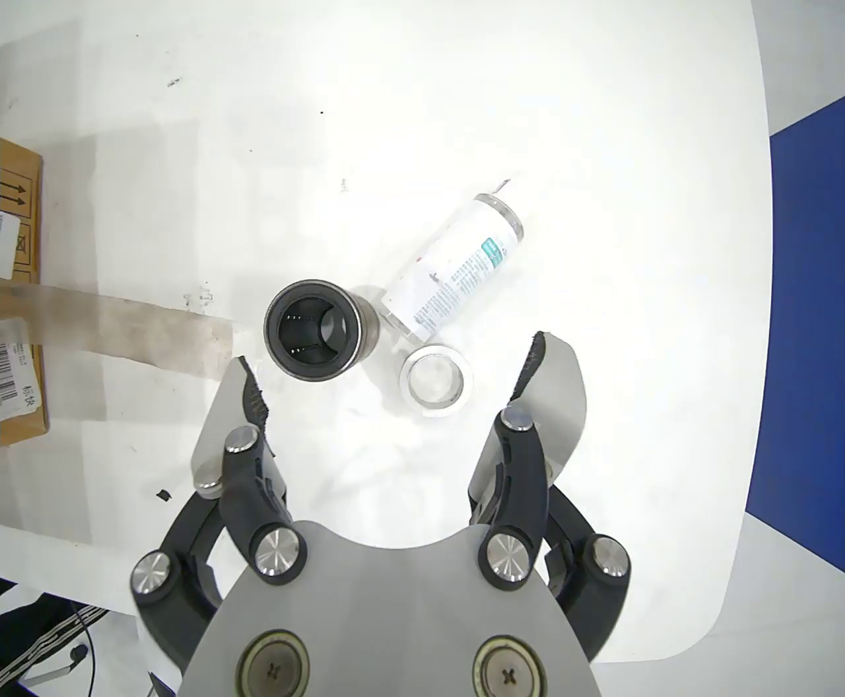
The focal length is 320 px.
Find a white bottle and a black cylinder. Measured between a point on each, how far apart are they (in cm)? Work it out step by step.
White bottle: pixel (430, 291), depth ≈ 18.4 cm
Black cylinder: pixel (315, 318), depth ≈ 19.7 cm
Offset across the image ≈ 7.1 cm
Depth offset = 19.7 − 18.4 = 1.3 cm
Straight-line distance = √(offset across the image² + depth offset²) = √(7.1² + 1.3²) = 7.2 cm
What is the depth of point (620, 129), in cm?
20.3
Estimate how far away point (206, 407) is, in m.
0.24
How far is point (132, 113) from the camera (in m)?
0.23
